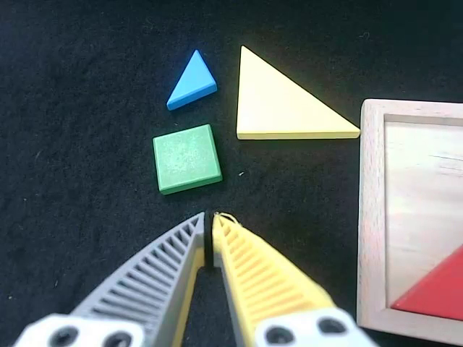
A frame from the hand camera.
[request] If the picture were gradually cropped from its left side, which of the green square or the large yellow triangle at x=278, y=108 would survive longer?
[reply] The large yellow triangle.
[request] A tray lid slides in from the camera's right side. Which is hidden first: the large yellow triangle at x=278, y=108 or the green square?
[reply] The large yellow triangle.
